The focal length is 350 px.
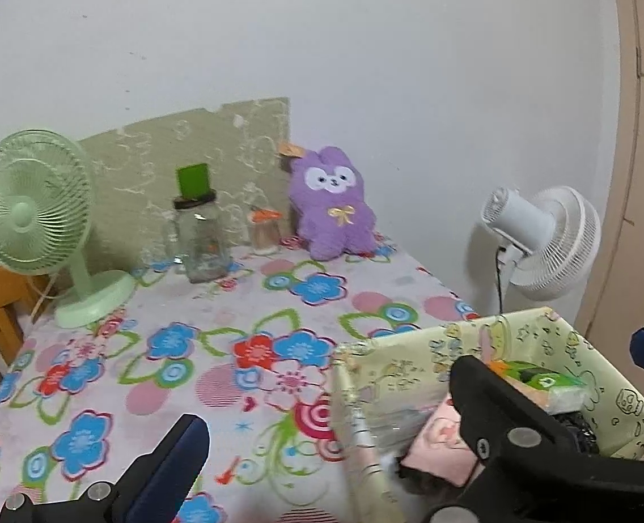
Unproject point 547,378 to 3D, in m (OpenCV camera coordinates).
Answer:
(0.160, 0.078, 0.200)

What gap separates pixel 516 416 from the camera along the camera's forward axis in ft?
0.216

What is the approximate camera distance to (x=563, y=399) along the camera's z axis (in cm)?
18.7

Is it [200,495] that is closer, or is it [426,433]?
[426,433]

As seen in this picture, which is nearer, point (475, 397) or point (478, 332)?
point (475, 397)

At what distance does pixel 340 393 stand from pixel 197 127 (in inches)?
22.45

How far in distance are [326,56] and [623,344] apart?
125.1cm

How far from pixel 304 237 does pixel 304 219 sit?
3.2cm

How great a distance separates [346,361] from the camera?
0.216m

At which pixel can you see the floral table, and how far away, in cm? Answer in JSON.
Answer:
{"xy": [234, 376], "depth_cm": 34.9}

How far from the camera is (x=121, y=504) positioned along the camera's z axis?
0.191ft

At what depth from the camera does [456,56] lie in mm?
651

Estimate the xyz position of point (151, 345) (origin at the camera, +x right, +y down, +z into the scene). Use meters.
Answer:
(-0.225, 0.101, 0.408)

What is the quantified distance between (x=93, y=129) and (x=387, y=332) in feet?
2.059

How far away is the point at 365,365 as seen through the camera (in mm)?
221

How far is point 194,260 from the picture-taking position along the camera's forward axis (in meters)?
0.536

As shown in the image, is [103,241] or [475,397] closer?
[475,397]

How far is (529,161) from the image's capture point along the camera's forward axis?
0.806 m
